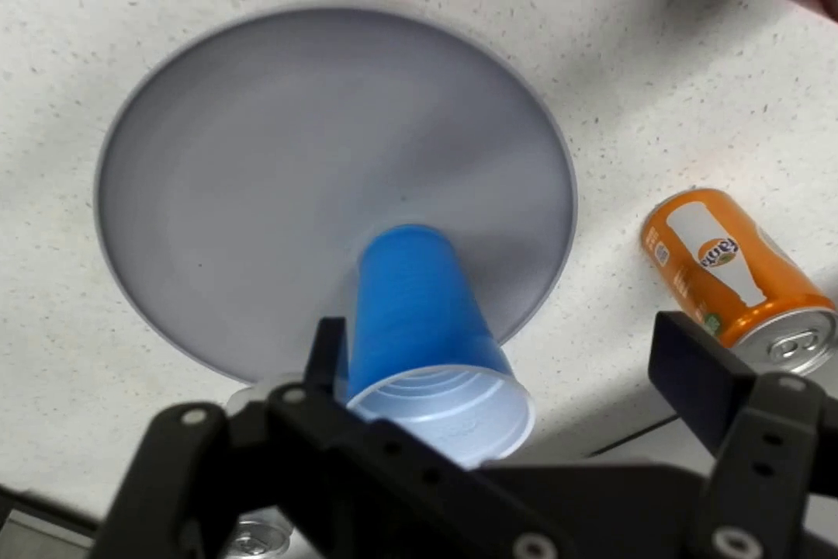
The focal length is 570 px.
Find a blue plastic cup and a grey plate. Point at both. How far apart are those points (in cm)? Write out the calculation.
Blue plastic cup: at (438, 387), depth: about 31.3 cm
Grey plate: at (330, 125), depth: about 28.8 cm
Offset in the image plane: about 14.9 cm
Depth offset = 31.3 - 28.8 = 2.5 cm
Straight-line distance = sqrt(offset in the image plane^2 + depth offset^2) = sqrt(14.9^2 + 2.5^2) = 15.1 cm
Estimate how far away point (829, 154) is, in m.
0.324
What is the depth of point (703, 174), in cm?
32.7
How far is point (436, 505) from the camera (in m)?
0.077
